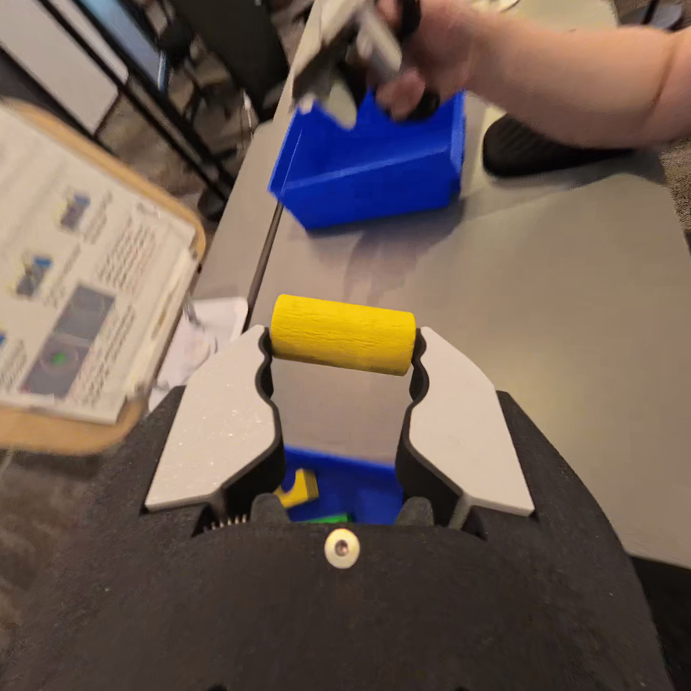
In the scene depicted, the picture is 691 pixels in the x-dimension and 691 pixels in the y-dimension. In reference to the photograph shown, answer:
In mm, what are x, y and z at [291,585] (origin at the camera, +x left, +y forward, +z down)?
(8, 45, 37)

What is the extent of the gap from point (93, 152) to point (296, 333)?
17.16 inches

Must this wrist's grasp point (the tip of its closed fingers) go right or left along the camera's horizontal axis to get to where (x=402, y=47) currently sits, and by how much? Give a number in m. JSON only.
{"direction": "right", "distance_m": 0.050}

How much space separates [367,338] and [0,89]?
1.01 metres

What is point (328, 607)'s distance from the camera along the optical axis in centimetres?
4.3

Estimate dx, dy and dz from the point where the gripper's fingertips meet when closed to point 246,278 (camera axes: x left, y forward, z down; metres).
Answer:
(0.193, 0.424, -0.123)

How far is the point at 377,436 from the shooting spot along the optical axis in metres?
0.36

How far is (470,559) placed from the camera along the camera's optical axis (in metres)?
0.05

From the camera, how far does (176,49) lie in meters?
2.22

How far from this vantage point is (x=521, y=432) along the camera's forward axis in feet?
0.25

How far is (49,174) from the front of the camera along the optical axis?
32.1 centimetres

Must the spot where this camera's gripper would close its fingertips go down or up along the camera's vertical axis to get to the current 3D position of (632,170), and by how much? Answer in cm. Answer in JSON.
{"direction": "up", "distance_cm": 21.4}

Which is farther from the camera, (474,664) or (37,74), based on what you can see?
(37,74)

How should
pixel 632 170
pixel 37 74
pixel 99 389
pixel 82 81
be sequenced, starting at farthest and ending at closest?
pixel 82 81 → pixel 37 74 → pixel 632 170 → pixel 99 389

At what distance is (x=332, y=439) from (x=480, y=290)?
27.5 centimetres

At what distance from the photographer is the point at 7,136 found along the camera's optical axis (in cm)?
30.2

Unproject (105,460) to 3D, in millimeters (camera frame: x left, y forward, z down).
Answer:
(1279, 1548, 616)

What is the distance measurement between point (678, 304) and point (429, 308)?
249 mm

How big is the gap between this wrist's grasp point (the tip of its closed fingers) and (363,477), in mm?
258

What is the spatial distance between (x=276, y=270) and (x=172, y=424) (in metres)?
0.50

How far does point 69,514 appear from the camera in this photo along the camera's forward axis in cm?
150.1

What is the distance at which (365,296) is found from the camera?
0.45 metres

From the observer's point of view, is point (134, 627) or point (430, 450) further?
point (430, 450)

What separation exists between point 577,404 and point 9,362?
56.5cm

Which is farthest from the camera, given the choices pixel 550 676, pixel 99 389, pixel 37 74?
pixel 37 74

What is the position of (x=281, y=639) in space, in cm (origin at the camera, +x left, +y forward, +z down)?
(0.9, 4.0, 4.0)

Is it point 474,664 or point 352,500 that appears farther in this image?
point 352,500
